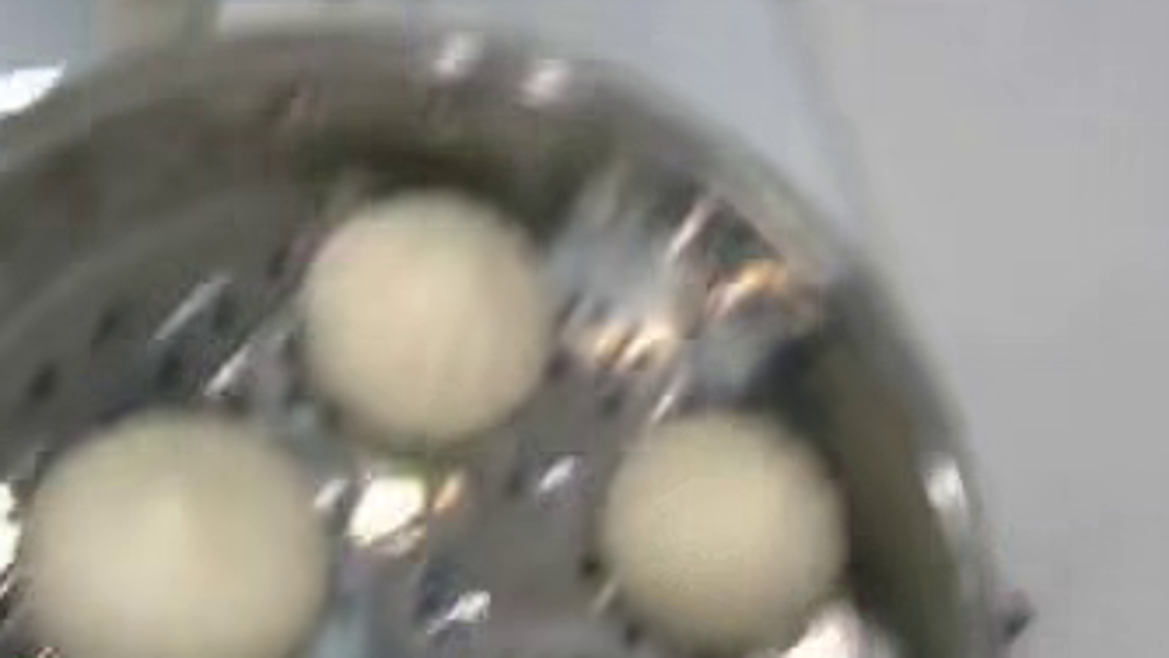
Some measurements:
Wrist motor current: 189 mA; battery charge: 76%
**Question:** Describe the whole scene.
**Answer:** Three pale, round objects that look like buns sit in a shiny round metal container with dark spots that look like holes in its base. The container rests against a plain grey background, and the photo is blurry.

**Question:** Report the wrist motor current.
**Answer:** The wrist motor current is 189 mA.

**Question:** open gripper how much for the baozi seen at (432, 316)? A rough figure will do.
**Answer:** 7 centimetres

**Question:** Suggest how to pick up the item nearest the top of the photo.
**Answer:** Grip it gently around its sides

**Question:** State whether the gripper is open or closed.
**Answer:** Can't tell, no gripper clearly visible

